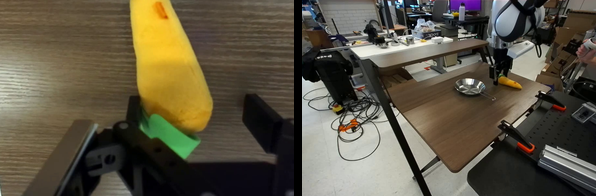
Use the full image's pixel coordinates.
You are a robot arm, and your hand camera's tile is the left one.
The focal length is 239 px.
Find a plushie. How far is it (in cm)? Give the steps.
Pixel: (169, 52)
Edge pixels: (135, 57), (188, 38)
Size in pixels = sqrt((188 - 135)**2 + (57 - 38)**2) = 56 px
Real size ~ 3.5 cm
Distance from the camera = focal length * real size / size in pixels = 239 * 3.5 / 56 = 14.9 cm
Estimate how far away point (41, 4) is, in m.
0.180
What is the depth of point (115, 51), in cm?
18.3
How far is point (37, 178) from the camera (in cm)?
8.4
